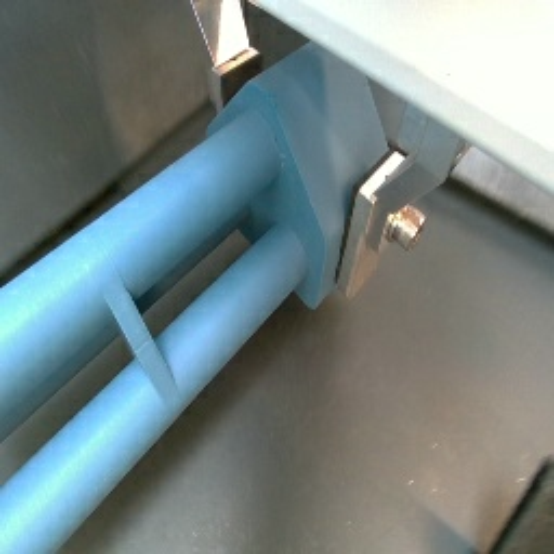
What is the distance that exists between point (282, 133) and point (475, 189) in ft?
0.46

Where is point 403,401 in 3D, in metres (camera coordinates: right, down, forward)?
(0.056, 0.039, 0.143)

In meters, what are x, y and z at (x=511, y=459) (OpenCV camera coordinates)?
(0.096, 0.054, 0.134)

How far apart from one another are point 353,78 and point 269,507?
125 mm

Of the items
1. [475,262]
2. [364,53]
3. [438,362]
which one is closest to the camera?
[364,53]

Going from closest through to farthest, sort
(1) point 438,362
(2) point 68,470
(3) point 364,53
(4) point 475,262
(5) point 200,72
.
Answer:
(3) point 364,53
(2) point 68,470
(1) point 438,362
(4) point 475,262
(5) point 200,72

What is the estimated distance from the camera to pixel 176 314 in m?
0.16

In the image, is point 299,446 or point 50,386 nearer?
point 50,386

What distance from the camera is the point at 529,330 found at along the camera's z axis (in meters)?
0.16

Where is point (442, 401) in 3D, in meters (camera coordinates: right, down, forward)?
(0.074, 0.039, 0.144)

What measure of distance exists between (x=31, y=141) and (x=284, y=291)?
0.14 meters

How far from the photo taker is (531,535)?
0.10 meters

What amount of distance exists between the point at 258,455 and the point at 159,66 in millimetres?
175

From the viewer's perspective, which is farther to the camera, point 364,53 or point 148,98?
point 148,98

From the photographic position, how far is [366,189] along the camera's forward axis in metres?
0.11

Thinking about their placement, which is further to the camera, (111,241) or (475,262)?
(475,262)

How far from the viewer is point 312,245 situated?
127 millimetres

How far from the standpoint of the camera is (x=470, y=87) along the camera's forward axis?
2.37 inches

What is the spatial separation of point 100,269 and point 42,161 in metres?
0.10

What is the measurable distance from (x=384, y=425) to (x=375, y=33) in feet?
0.36

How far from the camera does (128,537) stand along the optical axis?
0.12 m

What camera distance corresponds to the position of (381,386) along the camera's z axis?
14.6 centimetres

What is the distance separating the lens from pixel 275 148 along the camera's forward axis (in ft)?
0.39
